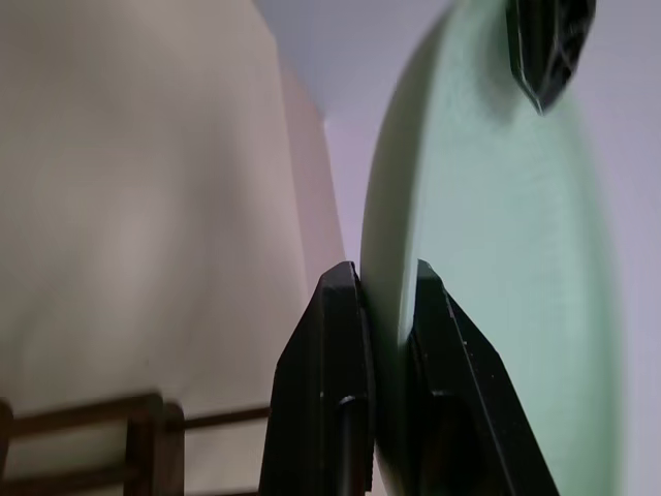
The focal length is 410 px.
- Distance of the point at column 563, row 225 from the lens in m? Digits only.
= 0.193
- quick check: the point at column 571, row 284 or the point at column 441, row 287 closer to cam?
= point at column 441, row 287
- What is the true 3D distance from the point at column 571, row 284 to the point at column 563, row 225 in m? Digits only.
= 0.029
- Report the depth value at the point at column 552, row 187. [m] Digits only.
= 0.185
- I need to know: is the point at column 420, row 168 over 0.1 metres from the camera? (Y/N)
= N
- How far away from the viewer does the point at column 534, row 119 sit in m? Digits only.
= 0.165
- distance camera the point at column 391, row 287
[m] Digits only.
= 0.069
